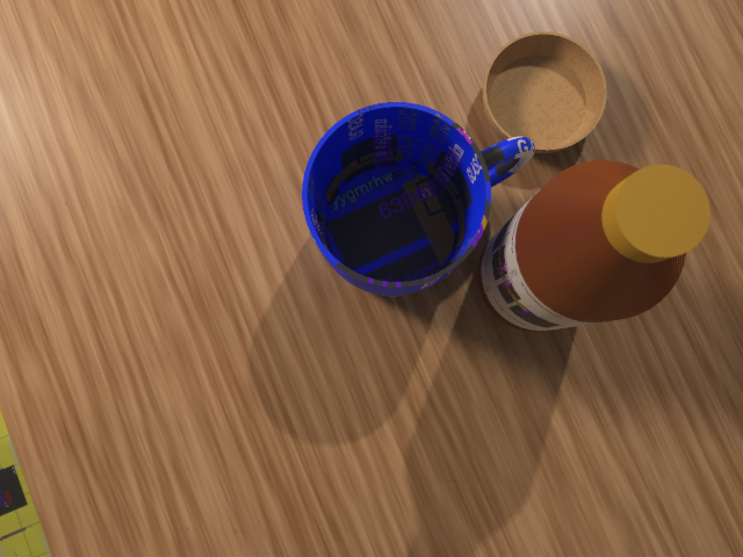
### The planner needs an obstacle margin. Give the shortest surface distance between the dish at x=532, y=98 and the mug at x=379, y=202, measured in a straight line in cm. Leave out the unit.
1.6

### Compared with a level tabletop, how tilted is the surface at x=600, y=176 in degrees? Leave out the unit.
61

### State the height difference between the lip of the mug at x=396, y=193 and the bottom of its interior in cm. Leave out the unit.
8.4

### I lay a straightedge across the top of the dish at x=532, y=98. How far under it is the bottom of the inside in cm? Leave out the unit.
1.7

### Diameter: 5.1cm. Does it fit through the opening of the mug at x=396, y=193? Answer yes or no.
Yes

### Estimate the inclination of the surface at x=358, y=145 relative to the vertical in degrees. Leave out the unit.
2

